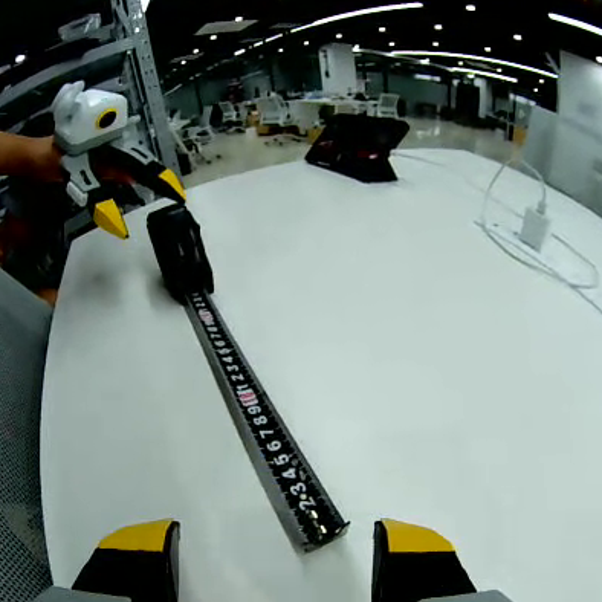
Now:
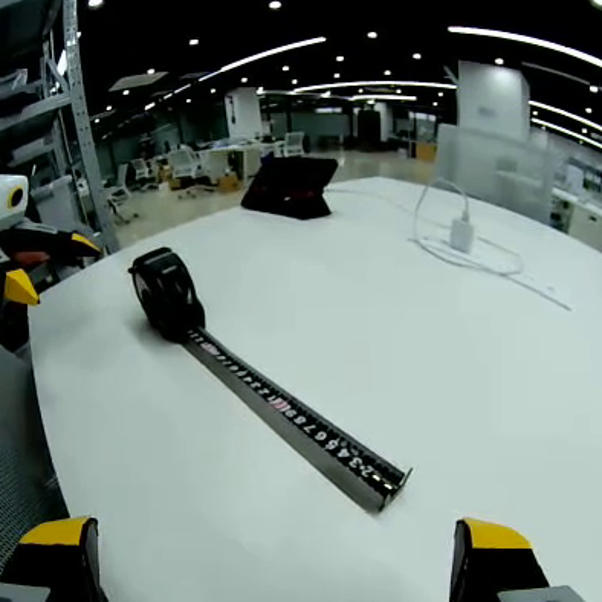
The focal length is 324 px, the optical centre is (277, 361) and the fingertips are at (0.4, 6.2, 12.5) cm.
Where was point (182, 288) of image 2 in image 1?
[185, 249]
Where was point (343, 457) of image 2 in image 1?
[286, 478]
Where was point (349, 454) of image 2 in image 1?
[295, 476]
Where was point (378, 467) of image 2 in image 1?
[320, 503]
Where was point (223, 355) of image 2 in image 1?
[217, 326]
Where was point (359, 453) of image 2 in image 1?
[307, 478]
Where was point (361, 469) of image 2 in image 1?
[301, 499]
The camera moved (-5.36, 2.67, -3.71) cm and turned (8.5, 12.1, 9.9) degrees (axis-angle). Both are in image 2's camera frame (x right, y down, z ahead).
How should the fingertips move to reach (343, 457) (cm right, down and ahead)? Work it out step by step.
Match in image 1: (286, 478)
Lens distortion: small
With the camera's turn undone = (286, 478) rotated by (-8.5, -12.1, -9.9) degrees = (242, 540)
Disparity in x = 242 − 343 = -101 px
Pixels from centre = 242 − 277 = -35 px
Depth = (focal length × move right − pixels from centre × move ahead) ÷ disparity = (324 × (-5.36) − (-35) × (-3.71)) ÷ (-101) = (-1736.64 − 129.85) ÷ (-101) = -1866.49 ÷ (-101) = 18.5 cm
Right of the camera ≈ 3.9 cm
Down from the camera ≈ 5.8 cm
Offset = (right, down, depth) − fingertips = (3.9, 5.8, 18.5) − (0.4, 6.2, 12.5) = (3.5, -0.4, 6.0) cm
Between the fingers? no
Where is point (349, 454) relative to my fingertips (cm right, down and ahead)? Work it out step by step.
Match in image 1: (295, 476)
Lens distortion: small
With the camera's turn undone = (295, 476) rotated by (-8.5, -12.1, -9.9) degrees = (251, 535)
Disparity in x = 251 − 349 = -98 px
Pixels from centre = 251 − 277 = -26 px
Depth = (focal length × move right − pixels from centre × move ahead) ÷ disparity = (324 × (-5.36) − (-26) × (-3.71)) ÷ (-98) = (-1736.64 − 96.46) ÷ (-98) = -1833.1 ÷ (-98) = 18.7 cm
Right of the camera ≈ 4.4 cm
Down from the camera ≈ 5.7 cm
Offset = (right, down, depth) − fingertips = (4.4, 5.7, 18.7) − (0.4, 6.2, 12.5) = (4.0, -0.5, 6.2) cm
Between the fingers? no
